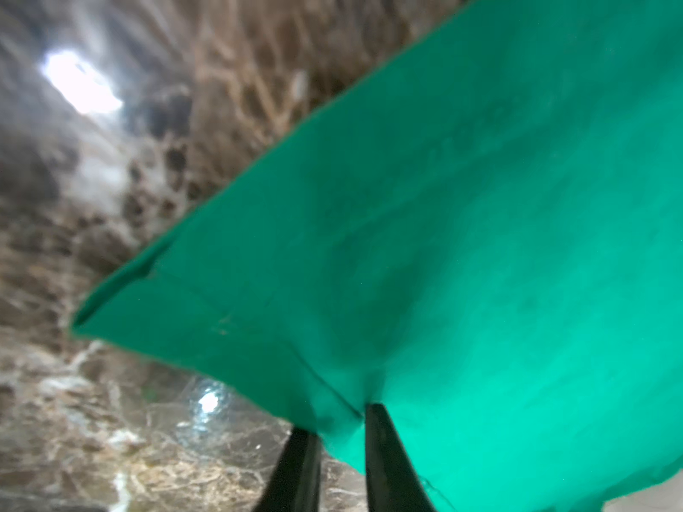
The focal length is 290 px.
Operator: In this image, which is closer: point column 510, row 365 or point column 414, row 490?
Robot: point column 414, row 490
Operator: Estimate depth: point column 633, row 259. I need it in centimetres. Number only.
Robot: 8
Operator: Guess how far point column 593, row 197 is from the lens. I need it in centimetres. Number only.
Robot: 7
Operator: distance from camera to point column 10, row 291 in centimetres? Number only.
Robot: 5
